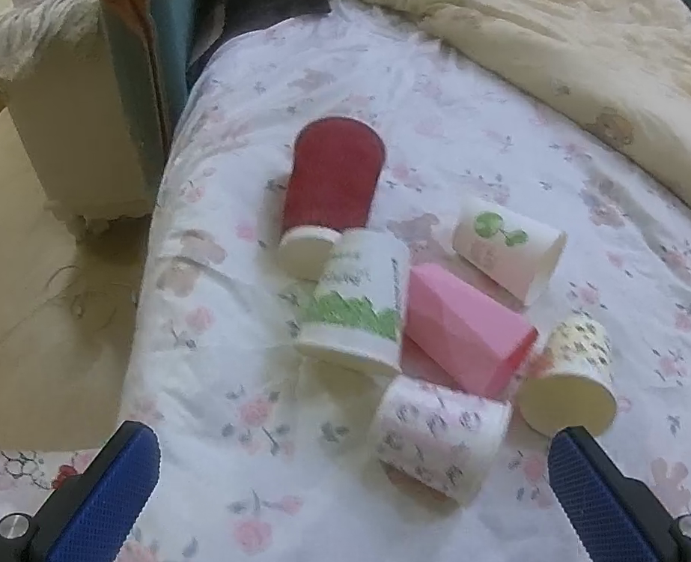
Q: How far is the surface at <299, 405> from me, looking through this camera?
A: Roughly 29.7 centimetres.
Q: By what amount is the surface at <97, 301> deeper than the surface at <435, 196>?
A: Roughly 45.4 centimetres.
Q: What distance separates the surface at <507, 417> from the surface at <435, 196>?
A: Roughly 26.3 centimetres.
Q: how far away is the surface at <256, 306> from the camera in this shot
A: Roughly 33.6 centimetres.
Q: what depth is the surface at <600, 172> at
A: Roughly 49.3 centimetres.
